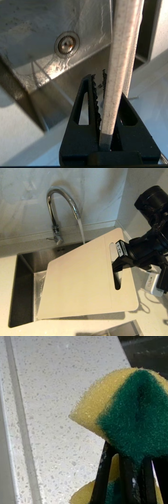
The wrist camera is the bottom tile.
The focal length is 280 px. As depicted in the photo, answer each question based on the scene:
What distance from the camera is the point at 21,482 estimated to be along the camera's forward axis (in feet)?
1.022

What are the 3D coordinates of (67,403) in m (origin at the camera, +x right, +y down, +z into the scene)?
(-0.020, -0.021, 0.374)

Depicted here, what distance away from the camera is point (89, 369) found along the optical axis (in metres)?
0.407

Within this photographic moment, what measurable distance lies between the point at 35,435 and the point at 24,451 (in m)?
0.027

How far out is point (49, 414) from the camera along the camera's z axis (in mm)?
367

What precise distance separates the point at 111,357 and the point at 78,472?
186 mm

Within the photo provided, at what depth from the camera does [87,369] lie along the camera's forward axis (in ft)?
1.337

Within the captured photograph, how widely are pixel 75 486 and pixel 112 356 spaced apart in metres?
0.208

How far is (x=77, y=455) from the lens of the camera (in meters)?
0.330

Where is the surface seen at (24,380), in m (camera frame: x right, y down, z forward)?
(-0.081, -0.054, 0.404)

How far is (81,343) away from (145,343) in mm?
336

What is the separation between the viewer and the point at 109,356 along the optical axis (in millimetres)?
421

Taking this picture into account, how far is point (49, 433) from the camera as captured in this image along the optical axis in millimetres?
352

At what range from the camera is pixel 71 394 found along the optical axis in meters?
0.383

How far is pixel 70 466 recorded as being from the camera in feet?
1.059

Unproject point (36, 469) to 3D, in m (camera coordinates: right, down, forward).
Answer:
(-0.054, 0.058, 0.326)
